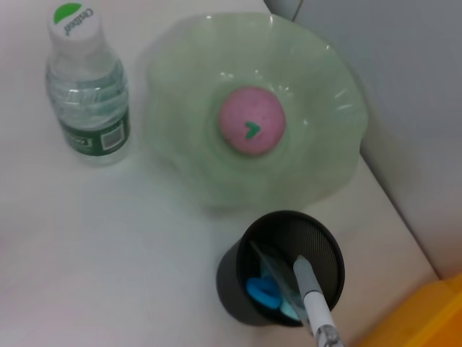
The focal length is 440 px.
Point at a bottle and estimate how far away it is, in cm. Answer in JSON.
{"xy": [87, 90], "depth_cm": 31.3}
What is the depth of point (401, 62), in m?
0.397
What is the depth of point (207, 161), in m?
0.445
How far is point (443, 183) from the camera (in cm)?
40.7
